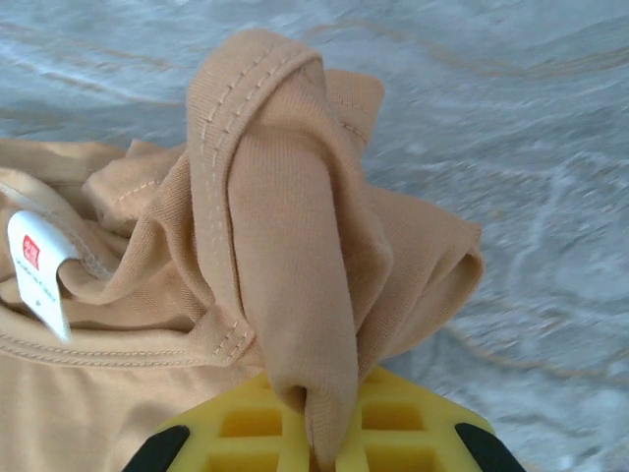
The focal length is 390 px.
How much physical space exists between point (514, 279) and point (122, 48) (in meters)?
0.202

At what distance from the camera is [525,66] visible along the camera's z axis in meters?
0.162

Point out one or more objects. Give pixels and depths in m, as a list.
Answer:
- small white tag [39, 270]: 0.108 m
- t-shirt [285, 226]: 0.065 m

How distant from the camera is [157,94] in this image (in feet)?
0.569

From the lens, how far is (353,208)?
0.243 ft

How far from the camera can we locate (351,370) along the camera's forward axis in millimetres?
62

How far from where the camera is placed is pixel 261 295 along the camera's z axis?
6.6 centimetres

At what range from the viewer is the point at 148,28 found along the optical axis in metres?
0.176

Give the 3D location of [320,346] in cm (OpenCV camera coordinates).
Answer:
(0.1, 1.7, 6.1)

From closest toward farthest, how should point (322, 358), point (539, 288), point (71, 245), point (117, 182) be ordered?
1. point (322, 358)
2. point (71, 245)
3. point (117, 182)
4. point (539, 288)

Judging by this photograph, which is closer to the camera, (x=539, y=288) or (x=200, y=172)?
(x=200, y=172)

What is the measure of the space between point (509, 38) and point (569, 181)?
2.60 inches

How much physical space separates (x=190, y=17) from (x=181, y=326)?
0.460 feet

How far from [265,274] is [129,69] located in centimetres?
15.9

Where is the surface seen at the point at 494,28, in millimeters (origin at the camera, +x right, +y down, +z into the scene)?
(77, -90, 164)

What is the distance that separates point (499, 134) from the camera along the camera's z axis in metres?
0.161

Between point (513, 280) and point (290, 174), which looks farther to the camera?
point (513, 280)

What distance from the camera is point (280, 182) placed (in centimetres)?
6.6
